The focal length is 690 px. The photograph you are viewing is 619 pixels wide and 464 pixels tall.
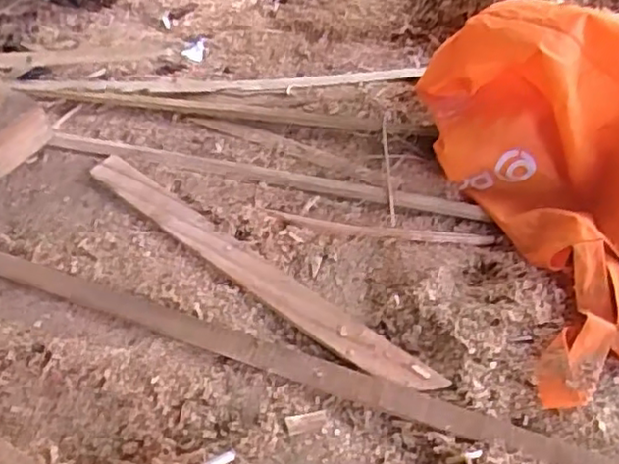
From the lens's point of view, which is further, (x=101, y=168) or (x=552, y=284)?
(x=101, y=168)

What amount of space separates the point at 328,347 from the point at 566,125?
0.349 m

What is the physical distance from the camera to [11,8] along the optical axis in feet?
3.204

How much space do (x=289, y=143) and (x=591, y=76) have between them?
0.328 metres

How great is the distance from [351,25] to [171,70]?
0.803 feet

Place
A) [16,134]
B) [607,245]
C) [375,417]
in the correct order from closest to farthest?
1. [375,417]
2. [607,245]
3. [16,134]

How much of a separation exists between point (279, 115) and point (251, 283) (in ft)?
0.856

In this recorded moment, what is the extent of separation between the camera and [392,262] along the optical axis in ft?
2.246

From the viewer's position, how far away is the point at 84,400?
54.5 cm

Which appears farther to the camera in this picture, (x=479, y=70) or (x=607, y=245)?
(x=479, y=70)

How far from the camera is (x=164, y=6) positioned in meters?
1.072

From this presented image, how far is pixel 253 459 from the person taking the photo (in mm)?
516

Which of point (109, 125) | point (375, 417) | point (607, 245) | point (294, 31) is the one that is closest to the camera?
point (375, 417)

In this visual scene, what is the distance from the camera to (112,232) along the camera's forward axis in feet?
2.243

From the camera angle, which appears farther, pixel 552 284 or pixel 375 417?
pixel 552 284

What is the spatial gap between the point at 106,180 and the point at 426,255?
340 millimetres

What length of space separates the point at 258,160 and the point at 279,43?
0.740 ft

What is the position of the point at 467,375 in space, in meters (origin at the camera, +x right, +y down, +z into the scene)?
(0.133, 0.120, 0.573)

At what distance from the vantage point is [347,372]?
566 millimetres

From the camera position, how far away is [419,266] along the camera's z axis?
0.669m

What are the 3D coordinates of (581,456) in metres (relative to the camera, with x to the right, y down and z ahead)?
(0.211, 0.174, 0.524)

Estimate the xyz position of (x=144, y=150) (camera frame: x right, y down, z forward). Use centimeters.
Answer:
(-18.4, -9.1, 77.9)

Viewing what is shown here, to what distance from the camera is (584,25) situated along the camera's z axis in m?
0.675
